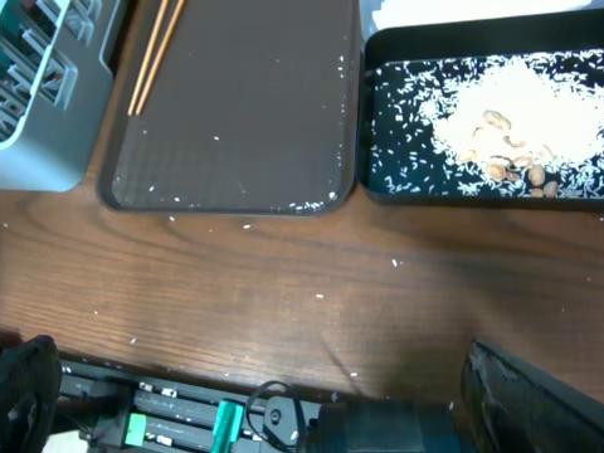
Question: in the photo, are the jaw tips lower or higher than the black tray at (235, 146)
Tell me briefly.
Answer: In the photo, the jaw tips appear lower than the black tray at (235, 146).

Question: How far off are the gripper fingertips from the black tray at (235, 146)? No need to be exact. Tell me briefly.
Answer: Around 0.38 meters to the black tray at (235, 146).

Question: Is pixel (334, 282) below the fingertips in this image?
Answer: No.

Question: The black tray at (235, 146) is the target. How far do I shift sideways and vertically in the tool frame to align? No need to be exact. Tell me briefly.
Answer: Go 0.02 meters to the left and 0.04 meters down.

